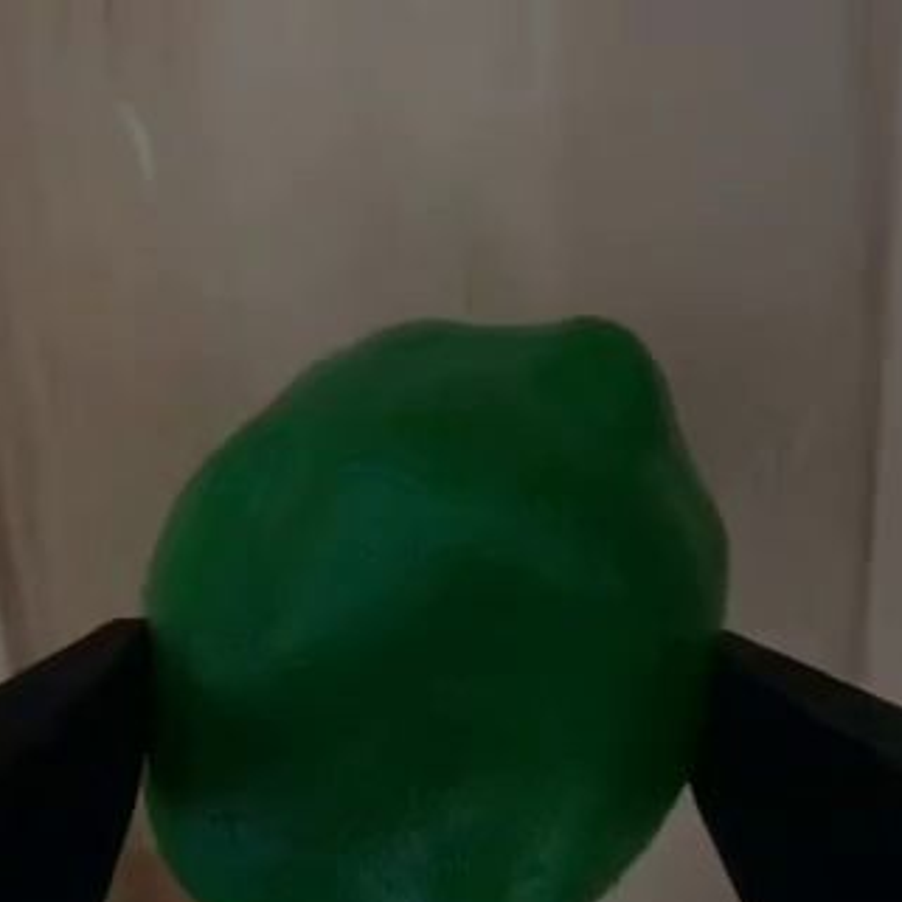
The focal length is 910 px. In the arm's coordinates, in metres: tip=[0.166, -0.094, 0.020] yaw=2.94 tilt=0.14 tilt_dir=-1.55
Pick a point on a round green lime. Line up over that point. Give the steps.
Round green lime: pixel (428, 647)
Going straight down, the gripper lands at: (427, 672)
Offset right in the image ~ -0.001 m
Offset up in the image ~ 0.010 m
Image right, in the arm's axes = (cos(yaw), sin(yaw)) = (cos(2.94), sin(2.94)) = (-0.980, 0.200)
Image up, in the arm's axes = (-sin(yaw), cos(yaw)) = (-0.200, -0.980)
Move = offset right * image right + offset up * image up = -0.001 * (-0.980, 0.200) + 0.010 * (-0.200, -0.980) = (-0.001, -0.010) m
Goal = tip + move = (0.166, -0.094) + (-0.001, -0.010) = (0.165, -0.104) m
Distance to move = sqrt((-0.001)**2 + (-0.010)**2) = 0.010 m
Lined up before the move (within 0.02 m)? 0.010 < 0.02, so yes
